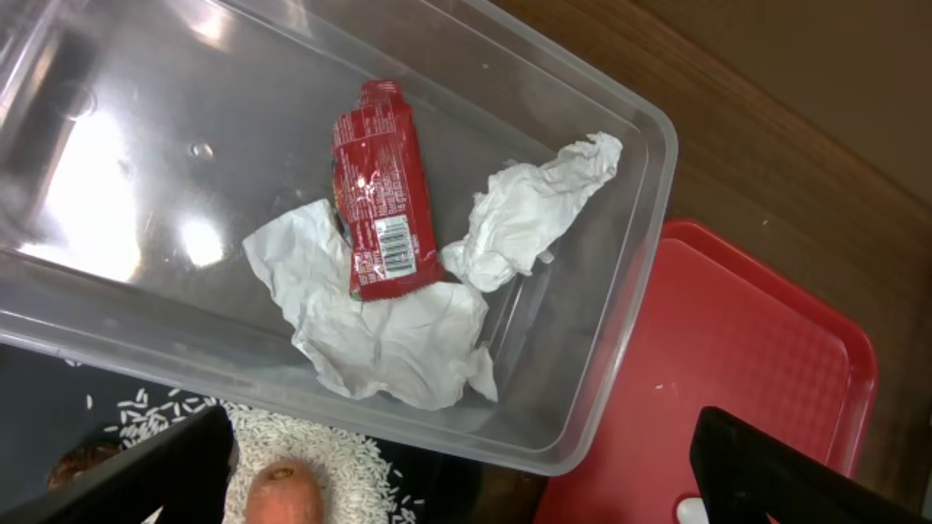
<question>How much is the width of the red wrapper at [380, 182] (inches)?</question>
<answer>That'd be about 1.9 in.</answer>
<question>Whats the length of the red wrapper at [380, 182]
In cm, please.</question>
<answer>Probably 12.0 cm.</answer>
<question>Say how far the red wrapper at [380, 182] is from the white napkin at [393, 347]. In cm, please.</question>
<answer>About 8.9 cm, straight-line.</answer>
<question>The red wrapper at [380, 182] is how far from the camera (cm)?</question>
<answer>It's 24.9 cm away.</answer>
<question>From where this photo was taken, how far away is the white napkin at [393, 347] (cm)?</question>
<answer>26.0 cm from the camera.</answer>
